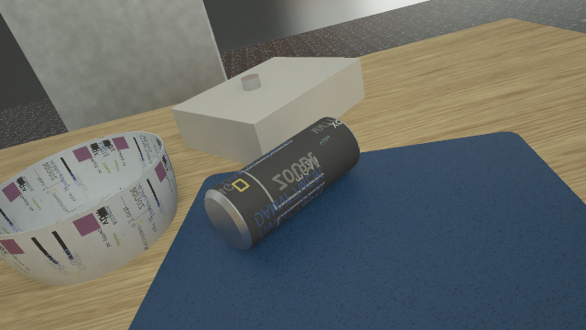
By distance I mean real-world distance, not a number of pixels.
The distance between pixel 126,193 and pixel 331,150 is 162 mm.
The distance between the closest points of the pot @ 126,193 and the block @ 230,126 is 62 mm.
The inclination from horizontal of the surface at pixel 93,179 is 78°.
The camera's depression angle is 30°.
